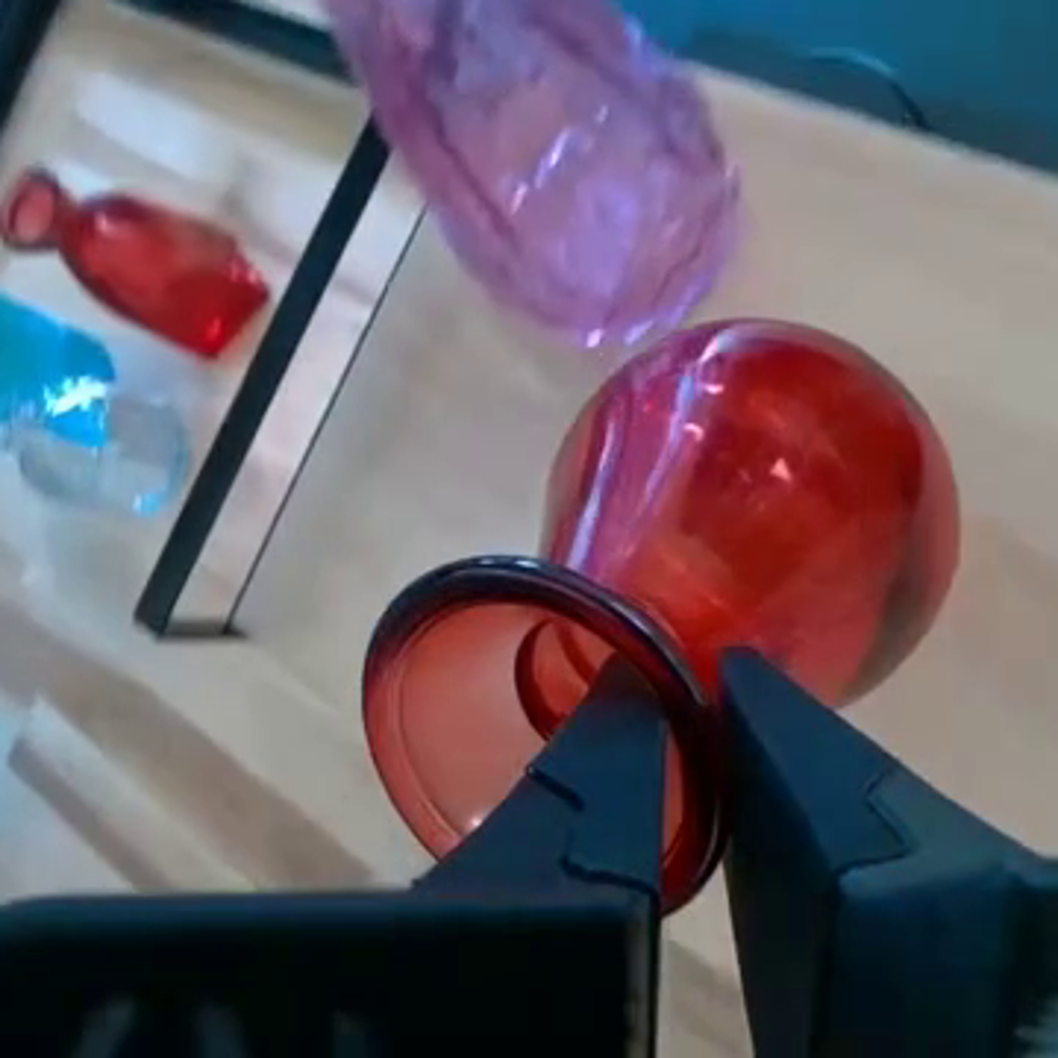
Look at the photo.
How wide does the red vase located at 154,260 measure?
0.053 metres

